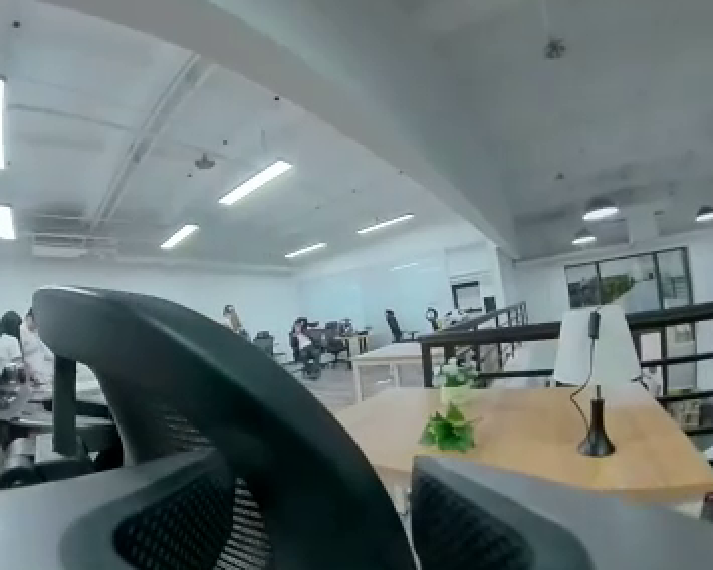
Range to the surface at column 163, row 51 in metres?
1.81
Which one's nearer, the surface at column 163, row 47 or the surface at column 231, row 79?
surface at column 163, row 47
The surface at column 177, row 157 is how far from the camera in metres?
3.44
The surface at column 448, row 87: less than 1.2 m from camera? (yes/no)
No
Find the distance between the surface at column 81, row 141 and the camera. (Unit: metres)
2.43
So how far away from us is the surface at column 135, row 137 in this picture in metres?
2.68
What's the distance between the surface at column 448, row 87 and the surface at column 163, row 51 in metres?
2.79
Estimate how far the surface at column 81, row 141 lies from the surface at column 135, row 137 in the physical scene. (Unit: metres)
0.65
